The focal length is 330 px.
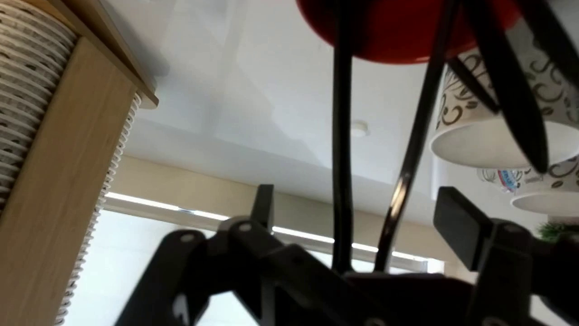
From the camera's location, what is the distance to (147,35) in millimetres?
357

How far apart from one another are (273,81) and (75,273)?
31.2 cm

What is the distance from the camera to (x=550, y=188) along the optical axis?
0.935 feet

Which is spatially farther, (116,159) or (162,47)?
(116,159)

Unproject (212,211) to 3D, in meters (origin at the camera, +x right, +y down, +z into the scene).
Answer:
(-0.241, 0.143, 1.010)

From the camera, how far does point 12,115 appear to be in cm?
28.6

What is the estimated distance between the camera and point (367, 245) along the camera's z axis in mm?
1098

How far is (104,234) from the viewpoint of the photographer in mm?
972

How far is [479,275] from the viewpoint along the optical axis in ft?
0.290

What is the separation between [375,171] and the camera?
66.2 centimetres

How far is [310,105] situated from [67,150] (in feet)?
0.925

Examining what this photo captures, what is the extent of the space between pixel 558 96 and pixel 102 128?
0.419 m

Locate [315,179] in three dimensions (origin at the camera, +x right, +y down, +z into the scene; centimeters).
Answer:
(5.8, 3.6, 81.6)

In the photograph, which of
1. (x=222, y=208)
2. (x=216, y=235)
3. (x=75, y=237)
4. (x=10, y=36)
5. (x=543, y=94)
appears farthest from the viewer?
(x=222, y=208)

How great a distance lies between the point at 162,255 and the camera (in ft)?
0.333

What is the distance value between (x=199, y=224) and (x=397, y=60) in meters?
0.966

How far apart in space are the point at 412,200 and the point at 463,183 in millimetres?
219

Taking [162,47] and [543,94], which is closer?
[543,94]

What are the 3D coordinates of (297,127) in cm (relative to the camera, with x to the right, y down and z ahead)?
(0.9, -5.8, 51.6)

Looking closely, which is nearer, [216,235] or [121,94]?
[216,235]

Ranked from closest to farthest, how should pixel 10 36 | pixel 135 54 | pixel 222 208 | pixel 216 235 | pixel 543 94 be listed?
1. pixel 216 235
2. pixel 543 94
3. pixel 10 36
4. pixel 135 54
5. pixel 222 208

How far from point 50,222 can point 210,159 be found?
493 millimetres

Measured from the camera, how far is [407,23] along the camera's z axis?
0.168m
